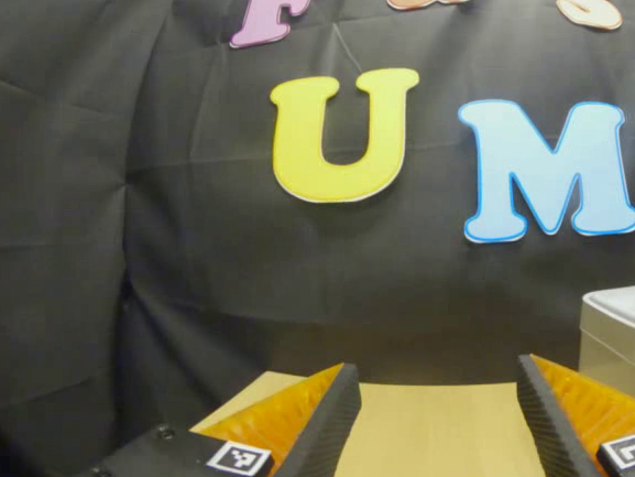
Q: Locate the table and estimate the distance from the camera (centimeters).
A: x=444, y=476, 40 cm
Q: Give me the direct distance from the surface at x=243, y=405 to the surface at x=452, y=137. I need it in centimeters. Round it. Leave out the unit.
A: 80
